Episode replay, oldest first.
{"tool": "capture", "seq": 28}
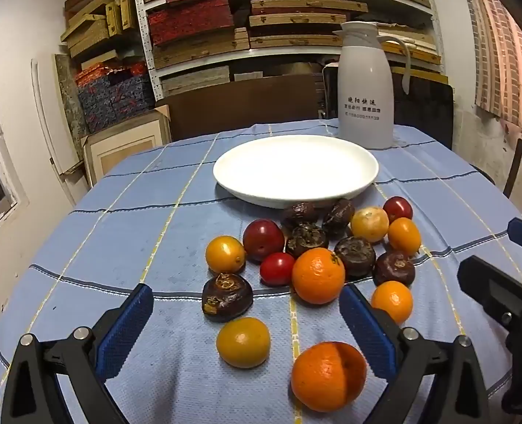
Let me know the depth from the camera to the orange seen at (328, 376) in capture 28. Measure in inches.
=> Around 3.6 inches.
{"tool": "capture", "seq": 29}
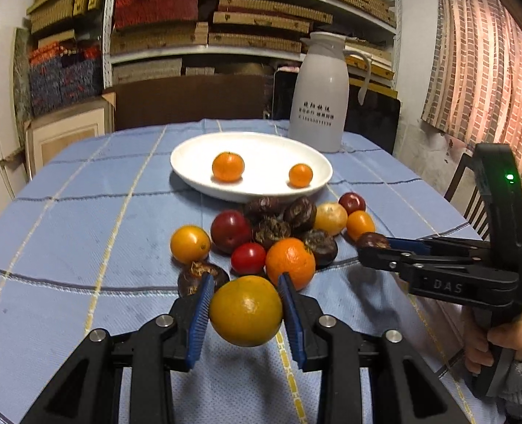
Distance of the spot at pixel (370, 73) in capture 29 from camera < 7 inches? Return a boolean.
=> False
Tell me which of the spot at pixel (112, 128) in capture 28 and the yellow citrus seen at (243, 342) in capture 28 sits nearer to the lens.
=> The yellow citrus seen at (243, 342) in capture 28 is closer to the camera.
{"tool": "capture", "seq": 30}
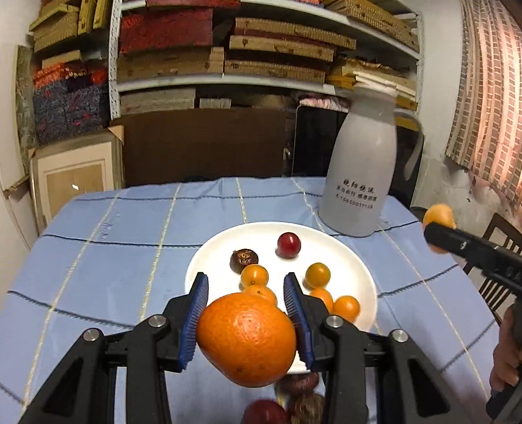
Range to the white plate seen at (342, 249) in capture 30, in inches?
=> That's 13.8 inches.
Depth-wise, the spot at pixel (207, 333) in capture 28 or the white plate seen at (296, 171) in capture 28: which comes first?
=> The nearer one is the spot at pixel (207, 333) in capture 28.
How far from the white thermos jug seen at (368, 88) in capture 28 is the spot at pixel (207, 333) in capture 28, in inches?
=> Around 19.6 inches.
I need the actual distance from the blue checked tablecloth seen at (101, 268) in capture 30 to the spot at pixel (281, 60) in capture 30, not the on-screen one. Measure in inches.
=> Estimated: 46.1 inches.
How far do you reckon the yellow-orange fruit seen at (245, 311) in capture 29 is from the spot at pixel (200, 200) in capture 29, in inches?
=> 8.9 inches
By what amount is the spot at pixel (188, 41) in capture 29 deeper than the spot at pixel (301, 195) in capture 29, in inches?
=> It's 24.1 inches deeper.
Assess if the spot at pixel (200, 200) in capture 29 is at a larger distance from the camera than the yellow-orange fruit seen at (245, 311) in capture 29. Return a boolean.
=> True
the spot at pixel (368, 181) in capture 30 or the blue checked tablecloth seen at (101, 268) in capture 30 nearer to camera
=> The blue checked tablecloth seen at (101, 268) in capture 30 is nearer.
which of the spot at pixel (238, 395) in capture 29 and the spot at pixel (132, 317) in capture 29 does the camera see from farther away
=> The spot at pixel (132, 317) in capture 29 is further away.
